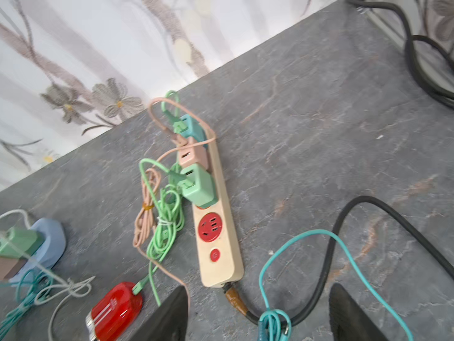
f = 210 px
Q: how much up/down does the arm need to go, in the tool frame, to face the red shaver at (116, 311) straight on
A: 18 centimetres down
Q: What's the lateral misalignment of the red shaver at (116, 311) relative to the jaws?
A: 18 centimetres to the left
